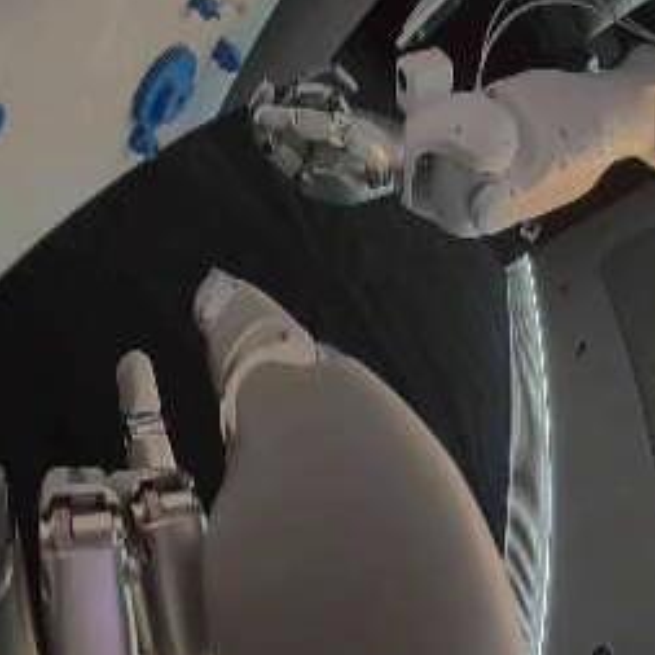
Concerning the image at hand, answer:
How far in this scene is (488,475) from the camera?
4.627 feet

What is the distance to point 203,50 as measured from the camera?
264 mm

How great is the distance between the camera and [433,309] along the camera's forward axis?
1446mm

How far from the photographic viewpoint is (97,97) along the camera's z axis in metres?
0.17

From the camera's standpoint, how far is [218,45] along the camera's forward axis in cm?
27.7

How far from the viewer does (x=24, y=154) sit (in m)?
0.14
